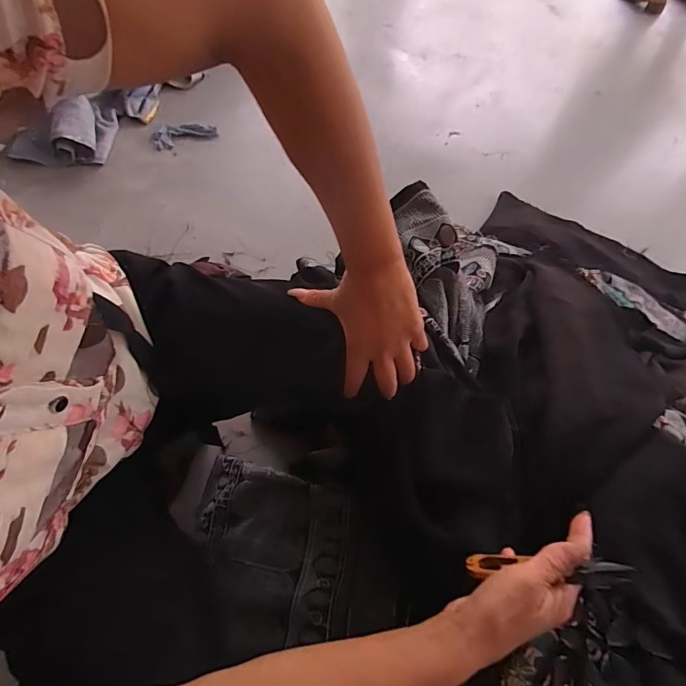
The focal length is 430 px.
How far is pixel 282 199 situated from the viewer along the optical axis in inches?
43.18

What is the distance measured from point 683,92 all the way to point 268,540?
5.999 feet

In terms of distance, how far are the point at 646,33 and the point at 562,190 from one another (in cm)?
94.1

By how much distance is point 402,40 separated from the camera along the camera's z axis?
1.538 metres

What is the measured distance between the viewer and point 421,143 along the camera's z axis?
124.3 centimetres

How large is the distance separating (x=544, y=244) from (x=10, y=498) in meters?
1.082

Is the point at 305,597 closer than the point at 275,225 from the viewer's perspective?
Yes

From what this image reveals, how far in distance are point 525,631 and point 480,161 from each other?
1185 millimetres

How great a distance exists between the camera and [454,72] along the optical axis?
4.505 ft

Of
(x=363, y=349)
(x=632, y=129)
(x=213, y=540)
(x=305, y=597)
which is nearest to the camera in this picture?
(x=363, y=349)

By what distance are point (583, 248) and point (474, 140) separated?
0.446 meters

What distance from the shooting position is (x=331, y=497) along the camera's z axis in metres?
0.605

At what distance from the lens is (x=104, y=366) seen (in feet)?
1.014

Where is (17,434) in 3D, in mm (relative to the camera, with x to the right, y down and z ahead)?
(-187, 52, 239)

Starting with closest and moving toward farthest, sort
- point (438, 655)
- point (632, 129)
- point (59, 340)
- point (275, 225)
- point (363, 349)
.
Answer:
point (59, 340) → point (438, 655) → point (363, 349) → point (275, 225) → point (632, 129)

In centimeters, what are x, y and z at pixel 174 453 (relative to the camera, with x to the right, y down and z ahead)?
(-28.6, 18.7, 71.7)

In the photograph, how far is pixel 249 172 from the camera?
3.713ft

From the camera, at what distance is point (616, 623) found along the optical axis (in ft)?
1.451

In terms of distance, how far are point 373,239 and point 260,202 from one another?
2.773ft

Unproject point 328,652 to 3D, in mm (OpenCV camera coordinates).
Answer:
(-11, 218, 305)

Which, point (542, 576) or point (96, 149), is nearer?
point (542, 576)

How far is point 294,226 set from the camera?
1.056 metres

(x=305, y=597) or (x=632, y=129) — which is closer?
(x=305, y=597)
